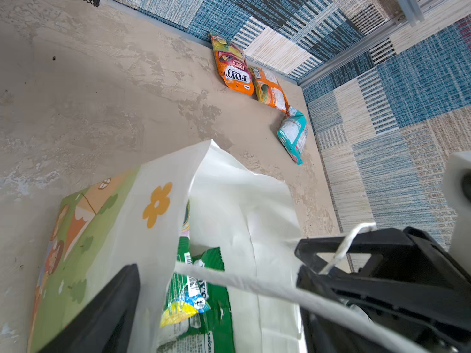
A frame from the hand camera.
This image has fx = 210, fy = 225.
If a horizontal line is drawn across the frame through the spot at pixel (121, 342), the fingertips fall above it.
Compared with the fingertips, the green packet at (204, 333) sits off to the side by 1.2 centimetres to the left.
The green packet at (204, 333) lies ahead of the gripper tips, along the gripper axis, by 5.9 centimetres.
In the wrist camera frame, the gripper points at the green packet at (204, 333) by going down.
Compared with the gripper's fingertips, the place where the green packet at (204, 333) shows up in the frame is lower.
